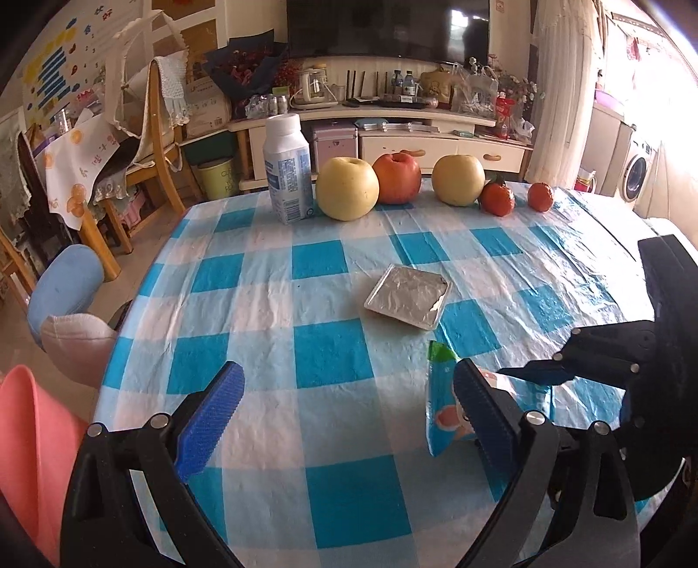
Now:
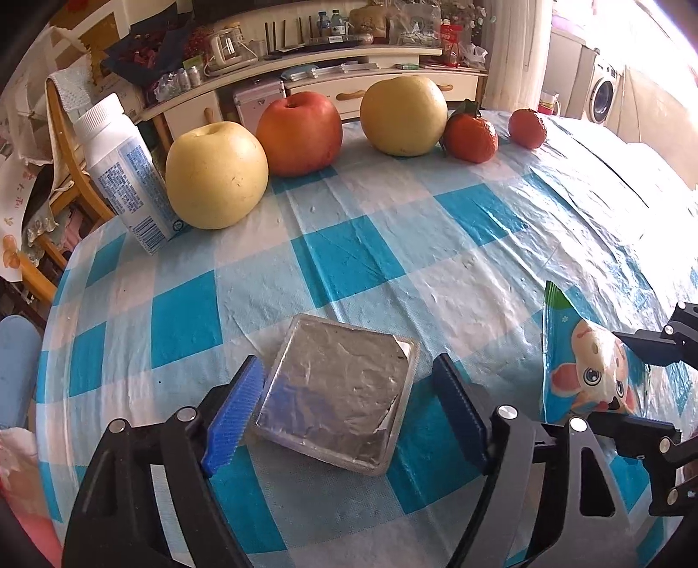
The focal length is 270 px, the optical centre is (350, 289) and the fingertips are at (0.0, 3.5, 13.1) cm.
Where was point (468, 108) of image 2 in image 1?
[498, 179]
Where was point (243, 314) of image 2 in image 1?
[361, 261]
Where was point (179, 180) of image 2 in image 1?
[330, 183]
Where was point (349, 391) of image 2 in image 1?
[421, 292]
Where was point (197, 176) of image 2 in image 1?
[345, 184]
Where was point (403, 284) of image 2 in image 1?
[448, 264]
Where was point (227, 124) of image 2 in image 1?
[362, 162]
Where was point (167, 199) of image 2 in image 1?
[311, 193]
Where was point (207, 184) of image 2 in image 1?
[350, 191]
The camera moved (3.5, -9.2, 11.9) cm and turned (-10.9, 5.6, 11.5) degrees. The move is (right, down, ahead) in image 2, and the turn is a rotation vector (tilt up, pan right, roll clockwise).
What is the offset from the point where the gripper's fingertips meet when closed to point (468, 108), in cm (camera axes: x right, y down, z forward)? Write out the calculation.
Match in image 1: (498, 179)
Lens distortion: too large to triangulate
Depth ~ 18.8 cm
Right of the camera ~ 10.8 cm
Down from the camera ~ -16.6 cm
Offset = (right, down, depth) - fingertips = (10.8, -16.6, 18.8) - (0.0, 3.5, 13.1) = (10.8, -20.1, 5.7) cm
Between the fingers? no
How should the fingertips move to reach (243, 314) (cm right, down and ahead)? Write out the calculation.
Match in image 1: (361, 261)
Lens distortion: small
Corrected for the turn = (361, 261) rotated by (10.9, -5.6, -11.5) degrees = (323, 209)
Shift in y = 209 - 314 = -105 px
Pixels from centre = 209 - 289 = -80 px
Depth = (focal length * move down - pixels from centre * move ahead) / shift = (270 * (-9.2) - (-80) * 11.9) / (-105) = (-2484 - (-952)) / (-105) = -1532 / (-105) = 14.6 cm
Right of the camera ~ -6.2 cm
Down from the camera ~ 1.4 cm
Offset = (right, down, depth) - fingertips = (-6.2, 1.4, 14.6) - (0.0, 3.5, 13.1) = (-6.2, -2.1, 1.5) cm
Between the fingers? no
